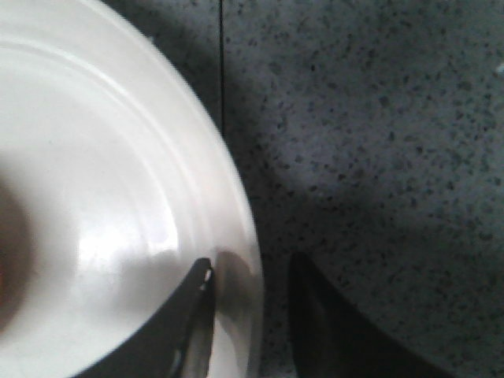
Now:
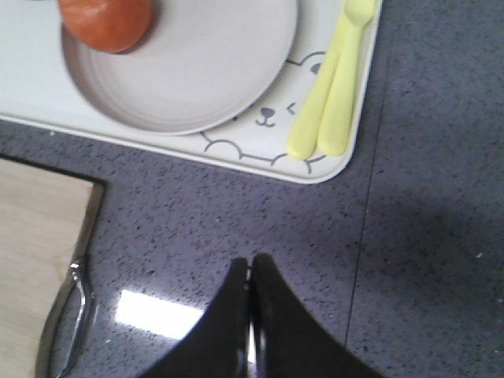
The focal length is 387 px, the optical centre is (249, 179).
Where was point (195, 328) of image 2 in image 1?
on the gripper
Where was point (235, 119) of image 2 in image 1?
out of view
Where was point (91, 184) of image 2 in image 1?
out of view
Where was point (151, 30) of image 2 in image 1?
out of view
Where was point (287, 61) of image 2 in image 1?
out of view
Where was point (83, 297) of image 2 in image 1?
out of view
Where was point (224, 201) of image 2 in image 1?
out of view
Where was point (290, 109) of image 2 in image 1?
out of view
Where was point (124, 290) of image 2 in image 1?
out of view
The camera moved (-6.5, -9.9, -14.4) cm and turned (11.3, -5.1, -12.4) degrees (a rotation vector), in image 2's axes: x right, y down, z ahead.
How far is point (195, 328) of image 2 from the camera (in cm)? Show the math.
Same point in image 1: it moves with the camera, so can't triangulate
Estimated depth: about 7.7 cm
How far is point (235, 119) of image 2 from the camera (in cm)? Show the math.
Same point in image 1: out of view, so can't triangulate
Estimated depth: about 31.7 cm
